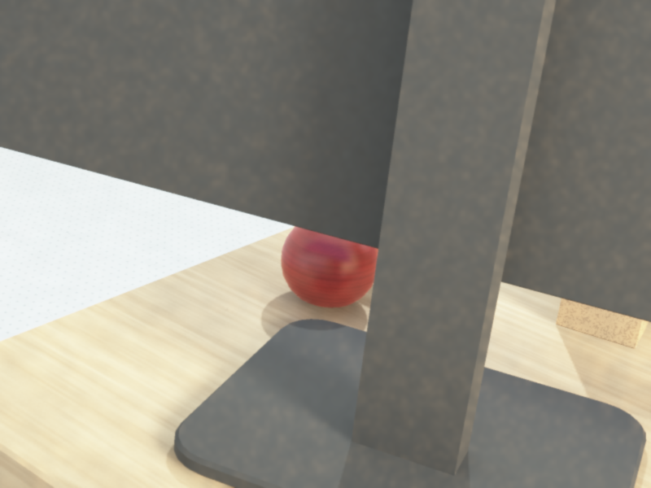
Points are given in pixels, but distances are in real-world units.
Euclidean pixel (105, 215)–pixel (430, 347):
1886 millimetres
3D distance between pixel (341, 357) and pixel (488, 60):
231 millimetres
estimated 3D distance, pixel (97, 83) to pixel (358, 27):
153 millimetres
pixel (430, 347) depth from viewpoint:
495 millimetres
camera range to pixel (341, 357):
609 millimetres
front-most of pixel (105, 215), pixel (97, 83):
pixel (97, 83)
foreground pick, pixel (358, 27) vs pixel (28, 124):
pixel (358, 27)
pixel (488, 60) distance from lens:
438 millimetres
